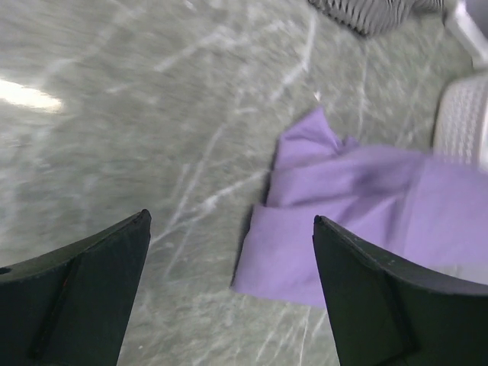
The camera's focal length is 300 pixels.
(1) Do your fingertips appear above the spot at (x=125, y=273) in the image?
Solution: Yes.
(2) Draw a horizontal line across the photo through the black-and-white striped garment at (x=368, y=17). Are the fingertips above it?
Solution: No.
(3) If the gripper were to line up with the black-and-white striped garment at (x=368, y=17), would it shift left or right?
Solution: Right.
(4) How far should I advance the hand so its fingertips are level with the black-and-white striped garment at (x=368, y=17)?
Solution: About 12.4 inches.
